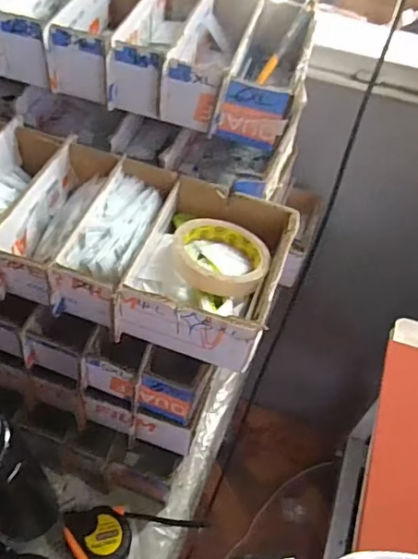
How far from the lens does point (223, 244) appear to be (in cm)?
55.6

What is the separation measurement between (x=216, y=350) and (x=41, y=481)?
0.30m

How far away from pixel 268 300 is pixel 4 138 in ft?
1.09

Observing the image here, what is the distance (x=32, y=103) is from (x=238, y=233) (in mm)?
296

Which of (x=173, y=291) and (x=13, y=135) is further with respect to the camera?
(x=13, y=135)

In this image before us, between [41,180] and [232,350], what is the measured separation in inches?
10.16

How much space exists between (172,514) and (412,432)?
304 millimetres

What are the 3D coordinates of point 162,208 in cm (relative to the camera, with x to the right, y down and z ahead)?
(-4.6, -6.9, 53.7)

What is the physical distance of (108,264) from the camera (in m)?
0.49

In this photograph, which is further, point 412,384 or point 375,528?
point 412,384

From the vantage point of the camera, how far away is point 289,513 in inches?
55.44

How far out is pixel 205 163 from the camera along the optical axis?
641 mm

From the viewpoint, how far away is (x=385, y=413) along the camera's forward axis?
0.61 m

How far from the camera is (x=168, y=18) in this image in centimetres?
65.5

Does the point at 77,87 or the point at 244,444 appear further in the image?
the point at 244,444

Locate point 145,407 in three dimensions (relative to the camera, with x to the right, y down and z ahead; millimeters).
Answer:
(-67, 136, 548)

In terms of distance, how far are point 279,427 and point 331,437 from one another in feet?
0.52

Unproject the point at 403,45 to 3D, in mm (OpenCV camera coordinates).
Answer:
(291, -347, 847)

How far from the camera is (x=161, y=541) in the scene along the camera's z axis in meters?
0.62

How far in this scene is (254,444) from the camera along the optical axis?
1537 mm

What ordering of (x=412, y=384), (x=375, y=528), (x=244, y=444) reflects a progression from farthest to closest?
(x=244, y=444)
(x=412, y=384)
(x=375, y=528)

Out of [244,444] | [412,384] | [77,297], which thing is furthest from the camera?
[244,444]

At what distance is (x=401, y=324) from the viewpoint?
0.72 metres
